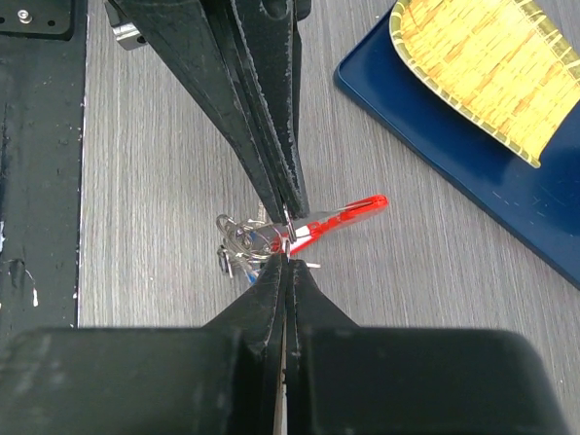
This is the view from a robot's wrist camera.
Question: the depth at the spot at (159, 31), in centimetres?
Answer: approximately 9.8 centimetres

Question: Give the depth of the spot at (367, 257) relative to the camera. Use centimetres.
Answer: approximately 35.0 centimetres

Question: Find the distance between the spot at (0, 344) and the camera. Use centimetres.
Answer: approximately 29.1 centimetres

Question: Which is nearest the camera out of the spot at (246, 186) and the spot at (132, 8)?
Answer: the spot at (132, 8)

